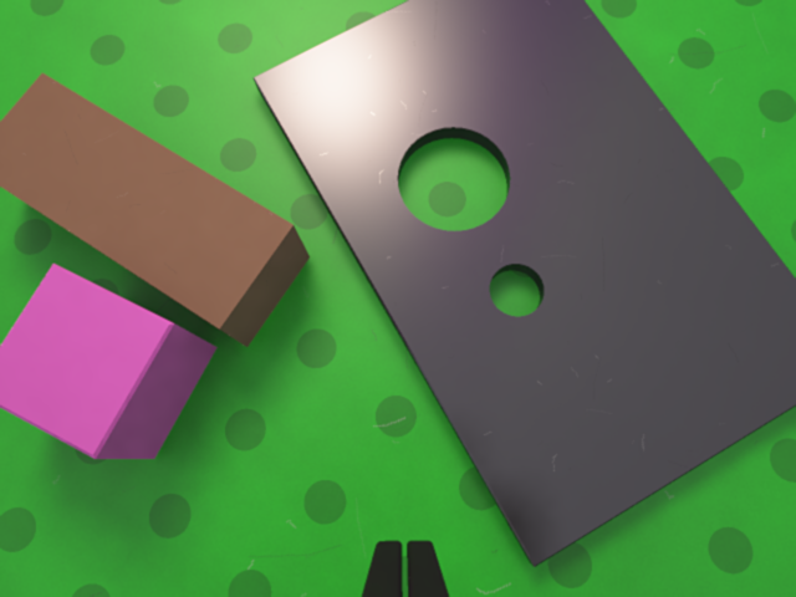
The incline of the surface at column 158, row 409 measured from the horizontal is 90°.
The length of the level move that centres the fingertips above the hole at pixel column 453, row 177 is 114 millimetres.
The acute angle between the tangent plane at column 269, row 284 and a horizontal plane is 90°.
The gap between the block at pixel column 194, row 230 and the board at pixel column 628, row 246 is 14 millimetres.
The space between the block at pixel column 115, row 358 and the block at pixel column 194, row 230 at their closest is 6 millimetres.
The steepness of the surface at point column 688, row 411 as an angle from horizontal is 0°.
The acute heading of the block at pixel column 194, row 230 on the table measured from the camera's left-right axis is 32°.
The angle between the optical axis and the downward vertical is 14°.
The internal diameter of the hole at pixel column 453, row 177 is 40 millimetres.
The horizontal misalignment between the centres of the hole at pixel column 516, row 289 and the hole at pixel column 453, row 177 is 46 millimetres.
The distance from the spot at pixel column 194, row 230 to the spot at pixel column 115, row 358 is 45 millimetres.
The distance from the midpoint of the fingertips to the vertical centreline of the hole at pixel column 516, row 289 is 81 millimetres.
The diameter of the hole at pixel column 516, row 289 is 18 millimetres.
